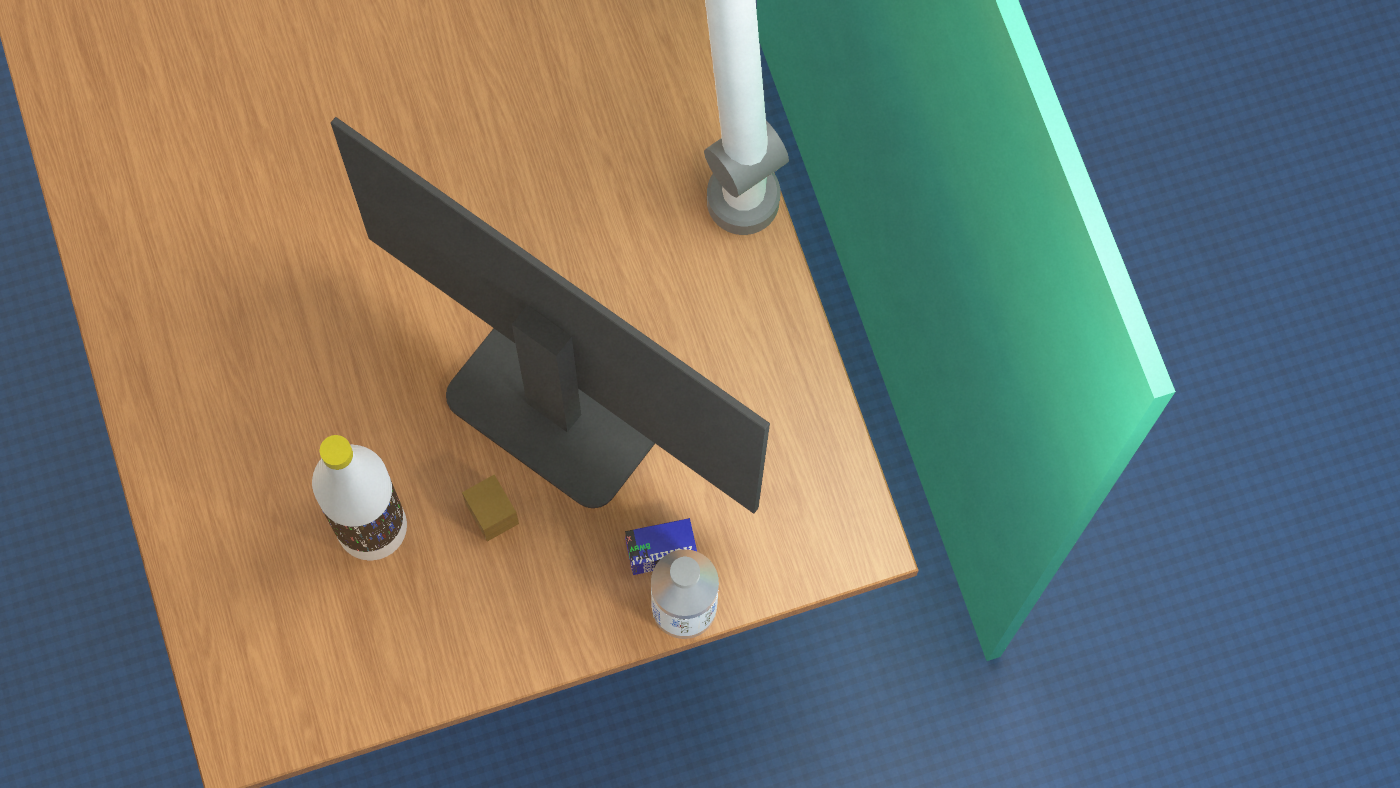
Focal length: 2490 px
From where the picture was taken, the monitor located at x=566, y=351 is about 2.5 metres away.
The box located at x=657, y=543 is at a depth of 2.6 metres.
The estimated depth of the bottle located at x=684, y=593 from the camera is 2.5 metres.
The estimated distance from the monitor located at x=566, y=351 to the box located at x=657, y=543 is 0.3 metres.
When pixel x=1289, y=443 and pixel x=674, y=622 are compared by distance to the camera, the closer is pixel x=674, y=622.
